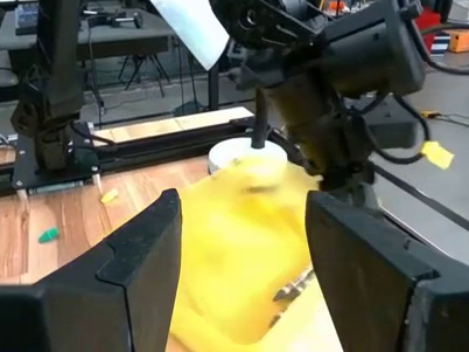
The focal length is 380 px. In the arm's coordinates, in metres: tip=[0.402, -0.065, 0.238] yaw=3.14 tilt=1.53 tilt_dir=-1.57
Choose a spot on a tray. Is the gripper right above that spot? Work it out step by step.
Tray: pixel (230, 271)
Spot straight below the gripper: below the picture
Offset right in the picture ≈ 0.002 m
Offset up in the picture ≈ 0.236 m
Picture right, in the arm's axes = (cos(yaw), sin(yaw)) = (cos(3.14), sin(3.14)) = (-1.000, 0.002)
Picture up, in the arm's axes = (-sin(yaw), cos(yaw)) = (-0.002, -1.000)
Move = offset right × picture right + offset up × picture up = 0.002 × (-1.000, 0.002) + 0.236 × (-0.002, -1.000) = (-0.002, -0.236) m
Target = tip + move = (0.402, -0.065) + (-0.002, -0.236) = (0.400, -0.301) m
Distance to move = √((-0.002)² + (-0.236)²) = 0.236 m
Lined up (within 0.02 m)? 0.236 ≥ 0.02, so no
